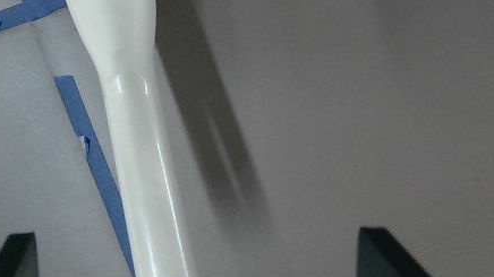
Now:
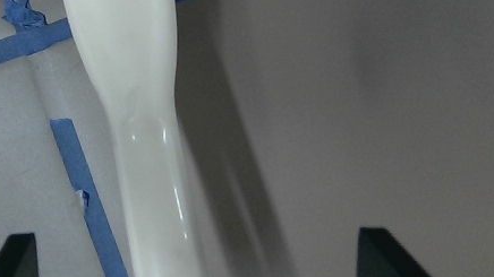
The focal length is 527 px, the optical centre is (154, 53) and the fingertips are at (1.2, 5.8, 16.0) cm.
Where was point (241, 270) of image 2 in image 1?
[221, 202]
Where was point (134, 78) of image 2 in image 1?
[119, 42]
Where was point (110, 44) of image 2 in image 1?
[98, 14]
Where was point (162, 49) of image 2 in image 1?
[143, 17]
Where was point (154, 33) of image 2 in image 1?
[136, 4]
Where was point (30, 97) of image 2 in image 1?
[36, 57]
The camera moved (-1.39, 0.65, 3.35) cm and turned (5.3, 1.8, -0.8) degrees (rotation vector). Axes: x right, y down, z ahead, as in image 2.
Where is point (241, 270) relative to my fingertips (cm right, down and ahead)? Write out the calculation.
Same point in image 1: (221, 202)
Lens distortion: small
Without the rotation = (221, 202) rotated by (-5.3, -1.8, 0.8) degrees = (204, 256)
Disparity in x = 204 - 241 = -37 px
Pixels from centre = 204 - 154 = 50 px
Depth = (focal length * move right - pixels from centre * move ahead) / disparity = (527 * (-1.39) - 50 * 3.35) / (-37) = (-732.53 - 167.5) / (-37) = -900.03 / (-37) = 24.3 cm
Right of the camera = (x - centre x) * depth / focal length = (241 - 154) * 24.3 / 527 = 4.0 cm
Down from the camera = (y - centre y) * depth / focal length = (270 - 53) * 24.3 / 527 = 10.0 cm
Offset = (right, down, depth) - fingertips = (4.0, 10.0, 24.3) - (1.2, 5.8, 16.0) = (2.8, 4.2, 8.3) cm
Between the fingers? no
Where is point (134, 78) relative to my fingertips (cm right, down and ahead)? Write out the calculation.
Same point in image 1: (119, 42)
Lens distortion: small
Without the rotation = (119, 42) rotated by (-5.3, -1.8, 0.8) degrees = (102, 90)
Disparity in x = 102 - 134 = -32 px
Pixels from centre = 102 - 154 = -52 px
Depth = (focal length * move right - pixels from centre * move ahead) / disparity = (527 * (-1.39) - (-52) * 3.35) / (-32) = (-732.53 - (-174.2)) / (-32) = -558.33 / (-32) = 17.4 cm
Right of the camera = (x - centre x) * depth / focal length = (134 - 154) * 17.4 / 527 = -0.7 cm
Down from the camera = (y - centre y) * depth / focal length = (78 - 53) * 17.4 / 527 = 0.8 cm
Offset = (right, down, depth) - fingertips = (-0.7, 0.8, 17.4) - (1.2, 5.8, 16.0) = (-1.9, -5.0, 1.4) cm
Between the fingers? no
